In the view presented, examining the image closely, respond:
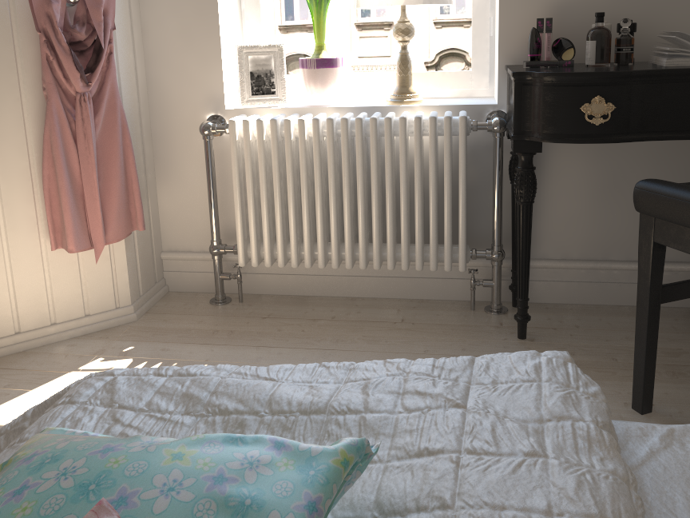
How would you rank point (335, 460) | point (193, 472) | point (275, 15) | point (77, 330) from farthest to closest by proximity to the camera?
point (275, 15) → point (77, 330) → point (335, 460) → point (193, 472)

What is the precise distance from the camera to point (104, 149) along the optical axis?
2.24 m

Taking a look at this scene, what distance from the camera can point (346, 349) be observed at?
220 cm

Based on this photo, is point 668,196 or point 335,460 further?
point 668,196

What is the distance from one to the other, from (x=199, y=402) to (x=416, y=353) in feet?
4.36

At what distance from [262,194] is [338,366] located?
1494 millimetres

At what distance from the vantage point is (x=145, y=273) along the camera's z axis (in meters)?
2.55

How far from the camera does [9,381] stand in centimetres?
207

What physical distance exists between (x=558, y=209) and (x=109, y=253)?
1521 millimetres

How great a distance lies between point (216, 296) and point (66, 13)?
1.09 meters

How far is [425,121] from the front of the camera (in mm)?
2256

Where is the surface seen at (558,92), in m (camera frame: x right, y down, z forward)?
(0.58, -0.45, 1.88)

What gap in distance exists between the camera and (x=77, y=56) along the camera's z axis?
83.9 inches

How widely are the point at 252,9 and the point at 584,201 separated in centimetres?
139

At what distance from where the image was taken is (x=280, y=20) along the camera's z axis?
2.59 meters

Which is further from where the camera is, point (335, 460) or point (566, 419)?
point (566, 419)

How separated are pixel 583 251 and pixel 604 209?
162 mm

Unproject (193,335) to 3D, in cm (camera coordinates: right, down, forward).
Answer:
(-49, 25, 233)

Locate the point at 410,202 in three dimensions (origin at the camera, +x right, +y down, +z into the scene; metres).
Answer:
(0.23, -0.20, 2.47)

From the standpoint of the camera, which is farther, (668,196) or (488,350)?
(488,350)

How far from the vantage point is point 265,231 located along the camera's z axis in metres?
2.42

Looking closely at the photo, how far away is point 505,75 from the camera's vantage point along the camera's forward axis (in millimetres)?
2283

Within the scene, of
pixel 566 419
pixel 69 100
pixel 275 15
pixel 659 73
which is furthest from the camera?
pixel 275 15
